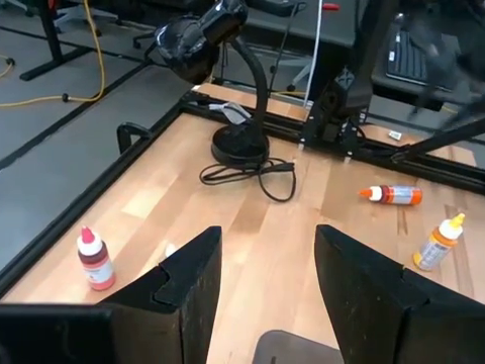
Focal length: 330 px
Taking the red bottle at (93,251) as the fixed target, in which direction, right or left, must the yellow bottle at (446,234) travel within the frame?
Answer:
Left
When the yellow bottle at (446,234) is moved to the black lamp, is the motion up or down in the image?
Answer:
Up
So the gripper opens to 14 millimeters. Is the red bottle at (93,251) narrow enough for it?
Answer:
Nope
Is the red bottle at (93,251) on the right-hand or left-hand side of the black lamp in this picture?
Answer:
Left
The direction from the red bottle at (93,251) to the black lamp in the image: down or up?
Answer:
Up
